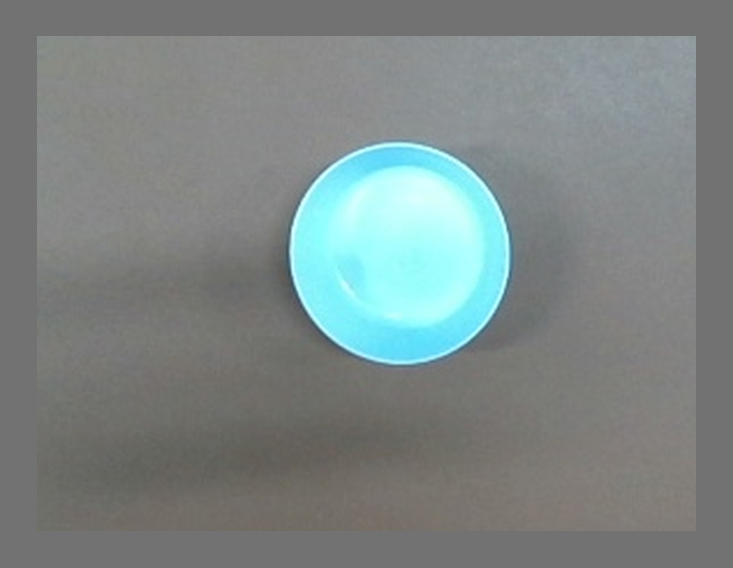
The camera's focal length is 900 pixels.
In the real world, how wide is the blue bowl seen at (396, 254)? 12.5 cm
